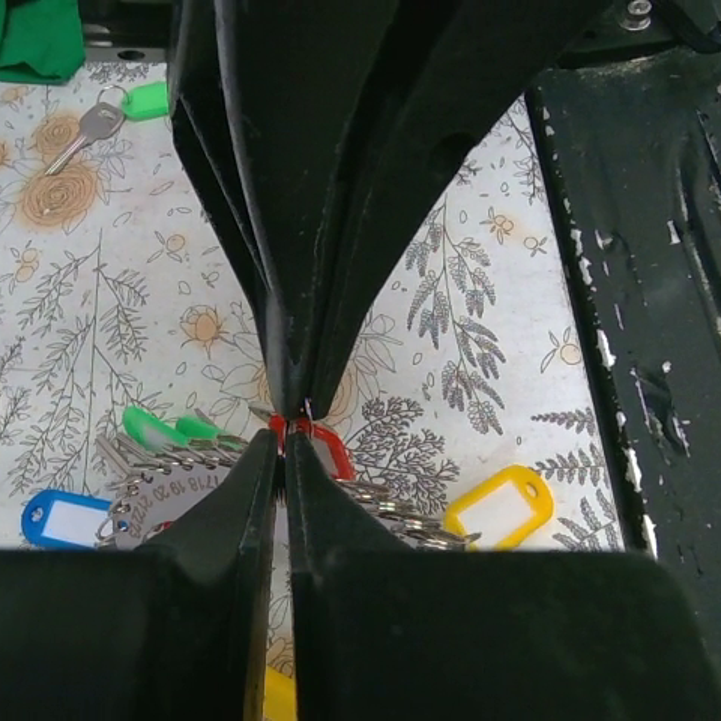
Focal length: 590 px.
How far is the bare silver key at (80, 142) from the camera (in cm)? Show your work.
Physical size ≈ 5.2 cm
Endpoints: (48, 175), (116, 107)
Size in pixels = sqrt((116 - 48)^2 + (175 - 107)^2) = 96 px
Depth = focal length * physical size / size in pixels = 590 * 5.2 / 96 = 32.0 cm
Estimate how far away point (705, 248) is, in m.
0.23
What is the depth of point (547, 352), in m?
0.22
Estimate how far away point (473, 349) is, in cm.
22.9
